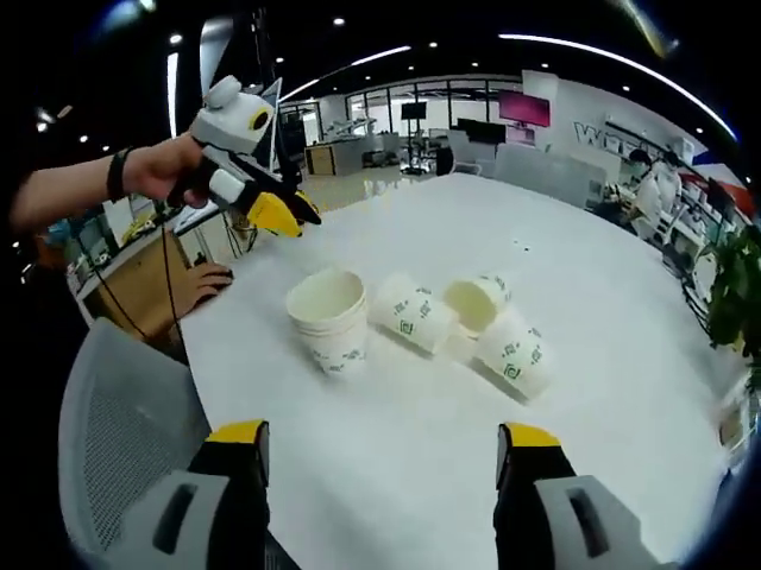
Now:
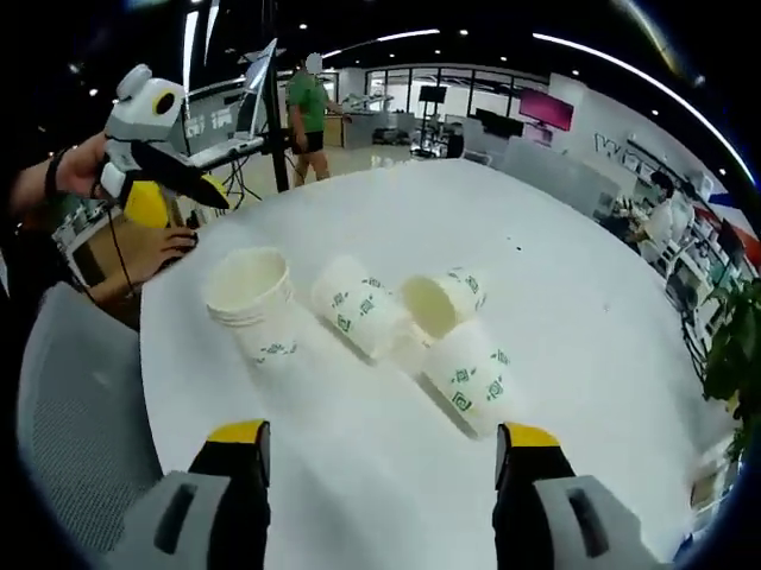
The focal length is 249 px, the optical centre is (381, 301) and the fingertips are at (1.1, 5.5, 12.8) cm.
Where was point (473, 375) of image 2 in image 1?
[518, 347]
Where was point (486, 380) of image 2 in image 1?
[529, 350]
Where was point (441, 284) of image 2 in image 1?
[480, 285]
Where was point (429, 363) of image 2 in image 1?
[481, 349]
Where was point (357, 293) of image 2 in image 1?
[415, 300]
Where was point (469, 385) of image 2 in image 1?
[516, 356]
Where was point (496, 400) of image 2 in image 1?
[539, 364]
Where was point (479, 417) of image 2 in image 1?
[527, 381]
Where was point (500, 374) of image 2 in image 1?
[537, 344]
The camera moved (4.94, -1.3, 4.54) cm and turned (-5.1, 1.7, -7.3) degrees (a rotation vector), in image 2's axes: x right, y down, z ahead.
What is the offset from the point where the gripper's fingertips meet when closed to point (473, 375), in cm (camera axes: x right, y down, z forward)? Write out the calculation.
In image 1: (518, 347)
Lens distortion: too large to triangulate
Depth ≈ 16.7 cm
Right of the camera ≈ 6.7 cm
Down from the camera ≈ 5.4 cm
From the fingertips = (right, down, depth) - fingertips = (6.7, 5.4, 16.7) - (1.1, 5.5, 12.8) = (5.6, -0.1, 3.9) cm
Between the fingers? no
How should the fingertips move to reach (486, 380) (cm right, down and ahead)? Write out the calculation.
In image 1: (529, 350)
Lens distortion: too large to triangulate
Depth ≈ 16.3 cm
Right of the camera ≈ 7.6 cm
Down from the camera ≈ 5.8 cm
From the fingertips = (right, down, depth) - fingertips = (7.6, 5.8, 16.3) - (1.1, 5.5, 12.8) = (6.5, 0.3, 3.5) cm
Between the fingers? no
